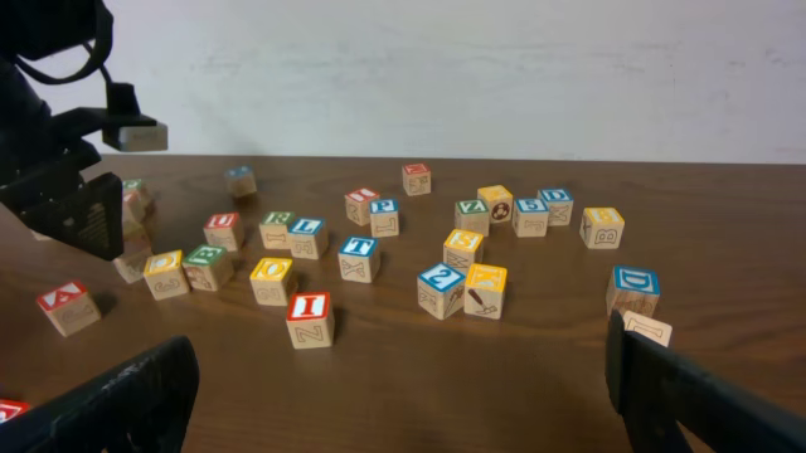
Question: Were the photo reflected across its horizontal midline, where would the red-lettered block @ (222, 227) end up, right or left?
Answer: left

Question: Suppose a hand presses on the camera-view left side of the J-marked block @ (634, 290) and shoves it sideways; will the J-marked block @ (634, 290) go toward the gripper or away from the gripper?
Answer: away from the gripper

Question: Pushing a blind up over this picture from the bottom, which disappears first: the wooden cube @ (68, 307) or the red-lettered block @ (222, 227)?
Answer: the wooden cube

Question: If the gripper visits the red-lettered block @ (222, 227) and then comes home, is the homeward part of the trip rightward as seen from the wrist camera?
Answer: yes

Question: Scanning the photo from the right edge inward, does the J-marked block @ (634, 290) show up later than the wooden cube @ (68, 307)?
Answer: no

Question: Moving the wooden cube @ (68, 307) which way, left or right, would make it less off-centre in the picture?
Answer: right

